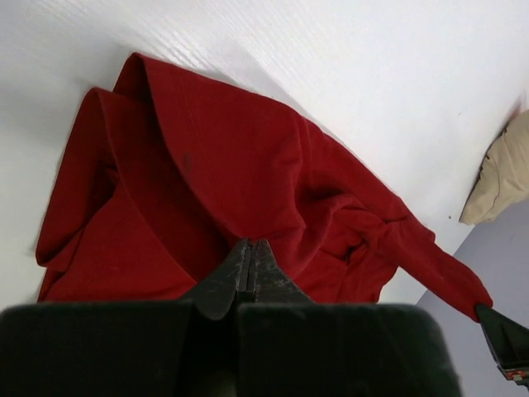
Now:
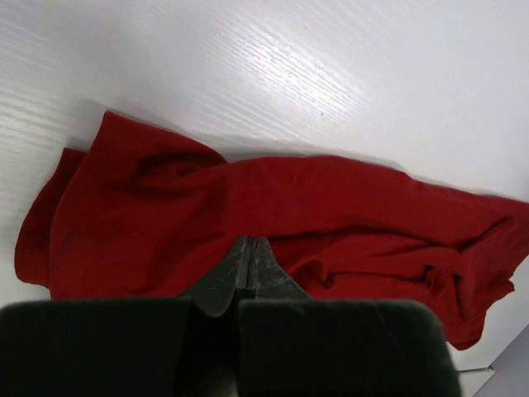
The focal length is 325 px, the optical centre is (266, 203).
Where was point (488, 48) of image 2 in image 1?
[389, 71]
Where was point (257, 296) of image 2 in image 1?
on the gripper
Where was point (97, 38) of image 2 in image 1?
out of view
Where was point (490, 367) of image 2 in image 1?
hidden
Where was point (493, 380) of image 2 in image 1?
hidden
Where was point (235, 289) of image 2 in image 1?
on the gripper
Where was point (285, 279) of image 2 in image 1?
on the gripper
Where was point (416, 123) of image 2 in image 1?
[338, 117]
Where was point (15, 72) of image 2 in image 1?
out of view
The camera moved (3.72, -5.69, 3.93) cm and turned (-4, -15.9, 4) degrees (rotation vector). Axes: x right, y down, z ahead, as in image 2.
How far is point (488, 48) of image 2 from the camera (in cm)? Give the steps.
In image 1: (389, 71)
Lens distortion: small
Without the rotation = (389, 71) rotated by (4, 15.9, -4) degrees = (502, 5)
Shift in y = 5 - 48 = -43 px
Pixels from centre = 5 - 203 = -198 px
Depth = (focal length * move down - pixels from centre * move ahead) / shift = (325 * (-5.69) - (-198) * 3.93) / (-43) = (-1849.25 - (-778.14)) / (-43) = -1071.11 / (-43) = 24.9 cm
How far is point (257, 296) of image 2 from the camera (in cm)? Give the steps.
In image 1: it moves with the camera, so can't triangulate
Depth ~ 7.8 cm
